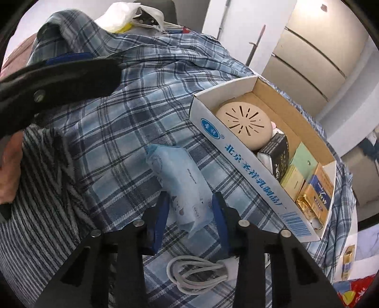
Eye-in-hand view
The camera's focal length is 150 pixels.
**Question:** Kindly provide the distance between the blue plaid cloth @ column 132, row 123 and the spot at column 244, row 262. Give it in centimetres. Tell me briefly.
**Answer:** About 18.4cm.

**Question:** From the camera's viewpoint, is the soft pale-blue tissue pack @ column 180, row 180 closer in than the blue plaid cloth @ column 132, row 123?
**Answer:** yes

**Question:** Depth comparison between the spot at column 253, row 138 and the spot at column 244, row 262: which is farther? Tell me briefly.
**Answer:** Looks like the spot at column 253, row 138.

**Question:** Who is nearer to the camera, the cardboard box @ column 239, row 154 or the spot at column 219, row 67? Tell me briefly.
**Answer:** That would be the cardboard box @ column 239, row 154.

**Question:** What is the depth value of the spot at column 200, row 213 (centimetres)? Tell me briefly.
**Answer:** It's roughly 11.1cm from the lens.

**Question:** Depth check: which is nearer the camera, the spot at column 135, row 111 or the spot at column 193, row 97? Tell me briefly.
**Answer:** The spot at column 193, row 97.

**Question:** How far away does the spot at column 89, row 110 sit from the point where this was shot (centimetres)? Tell me briefly.
**Answer:** 17.2cm, roughly.

**Question:** Give an estimate of the distance between the soft pale-blue tissue pack @ column 180, row 180 and the cardboard box @ column 239, row 154. Give it in centimetres. Tell me briefly.
**Answer:** Roughly 7.2cm in a straight line.

